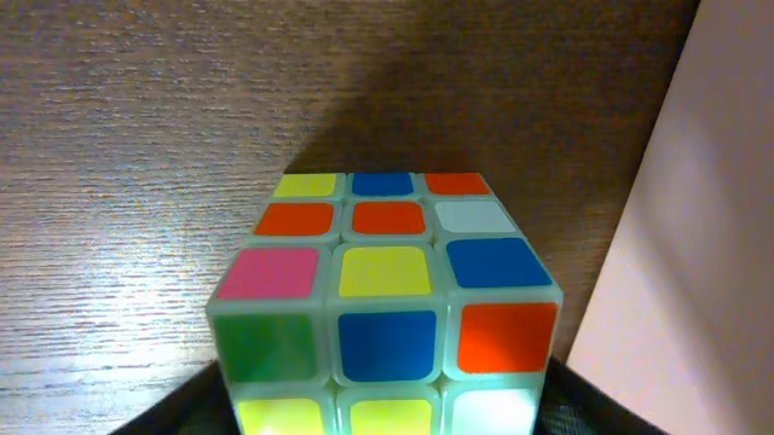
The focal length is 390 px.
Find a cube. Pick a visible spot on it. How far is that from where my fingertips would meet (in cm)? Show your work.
Where the fingertips would meet: pixel (385, 357), depth ≈ 9.5 cm
Cube: pixel (385, 314), depth ≈ 5.9 cm
Forward = object depth - fingertip depth = 5.9 - 9.5 = -3.6 cm
Right of the fingertips ≈ 0.0 cm
Down from the fingertips ≈ -1.9 cm
Straight-line distance = sqrt(forward^2 + right^2 + down^2) = sqrt((-3.6)^2 + 0.0^2 + (-1.9)^2) = 4.1 cm
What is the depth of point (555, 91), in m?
0.10
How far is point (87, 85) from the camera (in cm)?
9.7
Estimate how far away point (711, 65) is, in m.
0.09
